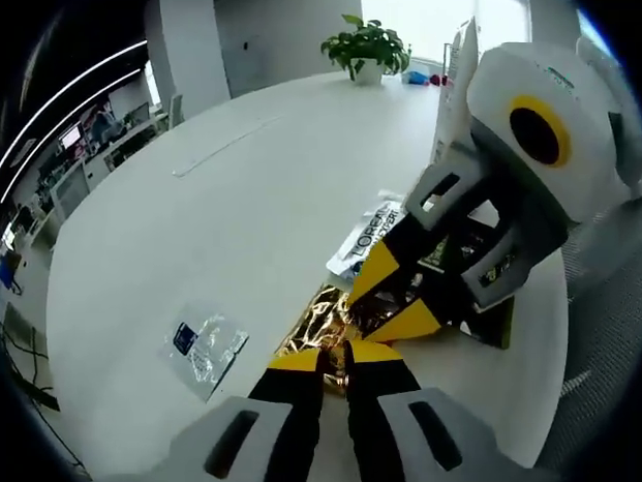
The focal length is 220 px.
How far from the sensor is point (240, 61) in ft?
7.693

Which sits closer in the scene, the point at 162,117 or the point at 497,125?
the point at 497,125

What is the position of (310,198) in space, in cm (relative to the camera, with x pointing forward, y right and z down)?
(23.0, -1.1, -4.6)

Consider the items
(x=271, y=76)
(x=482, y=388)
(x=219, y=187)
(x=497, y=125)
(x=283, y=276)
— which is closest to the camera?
(x=497, y=125)

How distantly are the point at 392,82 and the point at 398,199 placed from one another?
1.011 meters

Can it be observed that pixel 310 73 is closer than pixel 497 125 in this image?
No

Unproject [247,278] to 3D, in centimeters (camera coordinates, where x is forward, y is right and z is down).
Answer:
(17.0, -6.0, 3.1)

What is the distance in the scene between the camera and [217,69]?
195.9 centimetres

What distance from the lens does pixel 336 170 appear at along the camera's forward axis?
26.4cm

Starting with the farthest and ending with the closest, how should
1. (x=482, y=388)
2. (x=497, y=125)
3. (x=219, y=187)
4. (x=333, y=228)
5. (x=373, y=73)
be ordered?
(x=373, y=73)
(x=219, y=187)
(x=333, y=228)
(x=482, y=388)
(x=497, y=125)

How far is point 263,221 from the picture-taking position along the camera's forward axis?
8.35 inches

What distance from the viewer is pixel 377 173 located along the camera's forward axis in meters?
0.252

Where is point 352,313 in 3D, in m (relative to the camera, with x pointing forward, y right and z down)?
(0.142, 0.021, 0.050)

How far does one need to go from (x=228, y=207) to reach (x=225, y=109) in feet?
2.180

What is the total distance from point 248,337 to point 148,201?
31.1 centimetres

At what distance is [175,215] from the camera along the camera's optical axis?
0.788 ft

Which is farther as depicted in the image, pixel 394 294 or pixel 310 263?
pixel 310 263

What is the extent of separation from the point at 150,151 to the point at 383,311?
76.3cm

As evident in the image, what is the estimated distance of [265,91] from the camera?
807 mm

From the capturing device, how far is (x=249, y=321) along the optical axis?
0.146 meters

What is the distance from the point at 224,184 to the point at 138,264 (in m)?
0.156

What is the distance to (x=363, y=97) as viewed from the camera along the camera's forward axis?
0.550 m

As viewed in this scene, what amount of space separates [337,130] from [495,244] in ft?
1.122
